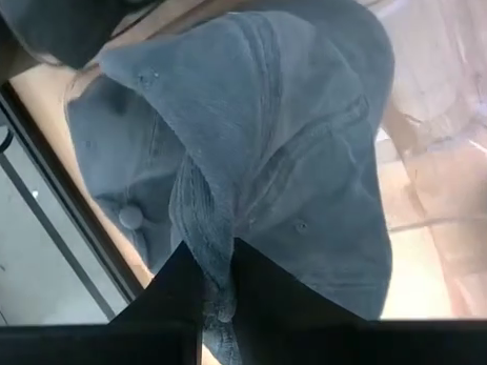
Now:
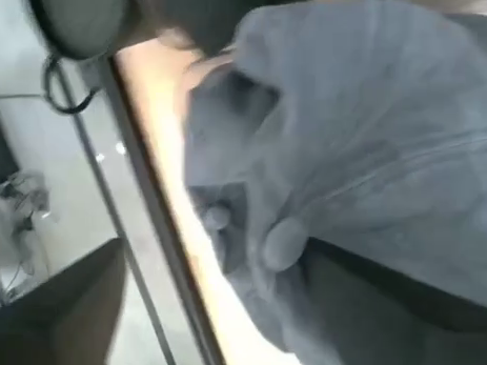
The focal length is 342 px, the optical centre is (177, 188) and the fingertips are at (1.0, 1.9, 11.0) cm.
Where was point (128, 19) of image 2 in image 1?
[2, 47]
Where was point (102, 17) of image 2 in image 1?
out of view
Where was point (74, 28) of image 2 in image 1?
out of view
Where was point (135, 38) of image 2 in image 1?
[18, 66]
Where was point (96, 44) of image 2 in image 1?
out of view
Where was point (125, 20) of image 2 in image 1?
[2, 50]
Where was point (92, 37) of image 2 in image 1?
out of view
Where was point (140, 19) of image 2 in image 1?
[17, 46]
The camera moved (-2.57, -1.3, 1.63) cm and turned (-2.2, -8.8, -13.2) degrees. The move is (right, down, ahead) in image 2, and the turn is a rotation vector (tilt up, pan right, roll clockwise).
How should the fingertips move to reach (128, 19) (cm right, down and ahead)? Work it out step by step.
In image 1: (2, 47)
Lens distortion: small
Corrected for the turn = (2, 47) rotated by (2.2, 8.8, 13.2) degrees = (97, 11)
Shift in x = 97 - 128 = -31 px
Pixels from centre = 97 - 177 = -80 px
Depth = (focal length × move right - pixels from centre × move ahead) / shift = (342 × (-2.57) - (-80) × 1.63) / (-31) = (-878.94 - (-130.4)) / (-31) = -748.54 / (-31) = 24.1 cm
Right of the camera = (x - centre x) × depth / focal length = (128 - 177) × 24.1 / 342 = -3.5 cm
Down from the camera = (y - centre y) × depth / focal length = (19 - 188) × 24.1 / 342 = -11.9 cm
From the fingertips = (right, down, depth) - fingertips = (-3.5, -11.9, 24.1) - (1.0, 1.9, 11.0) = (-4.5, -13.8, 13.1) cm
Between the fingers? no
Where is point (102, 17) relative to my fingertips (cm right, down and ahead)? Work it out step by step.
In image 1: out of view, so can't triangulate
Depth by eye ≈ 25.8 cm
Right of the camera ≈ -5.7 cm
Down from the camera ≈ -13.1 cm
From the fingertips = (right, down, depth) - fingertips = (-5.7, -13.1, 25.8) - (1.0, 1.9, 11.0) = (-6.7, -15.0, 14.8) cm
Between the fingers? no
